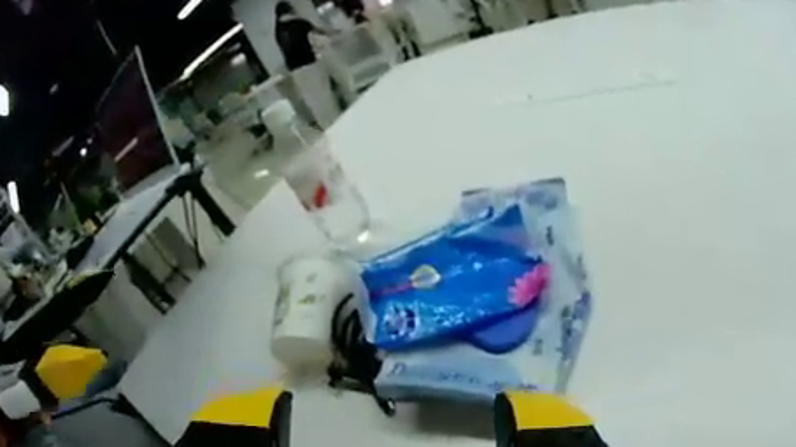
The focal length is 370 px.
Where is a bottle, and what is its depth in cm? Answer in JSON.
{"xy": [314, 174], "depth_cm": 36.8}
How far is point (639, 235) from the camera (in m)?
0.245
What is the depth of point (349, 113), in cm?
94.1
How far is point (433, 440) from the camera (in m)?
0.203
